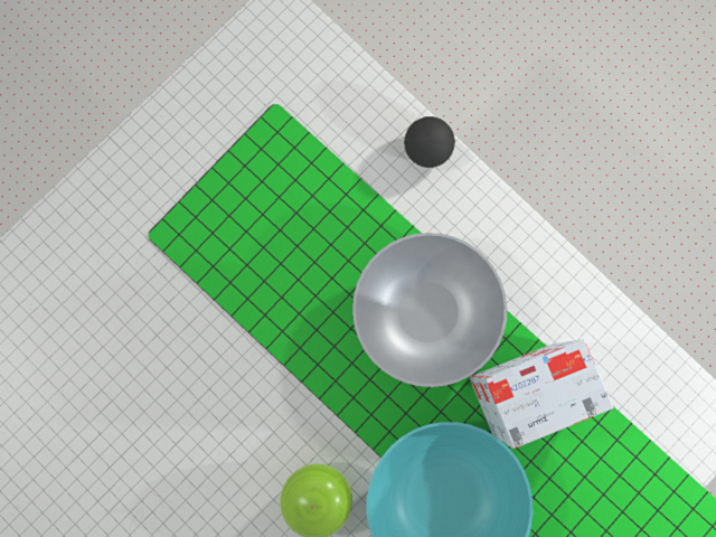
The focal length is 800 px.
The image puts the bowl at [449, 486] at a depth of 86.5 cm.
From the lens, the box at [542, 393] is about 72.4 cm away.
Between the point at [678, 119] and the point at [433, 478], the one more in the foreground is the point at [433, 478].
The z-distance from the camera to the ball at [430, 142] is 86.2 cm.
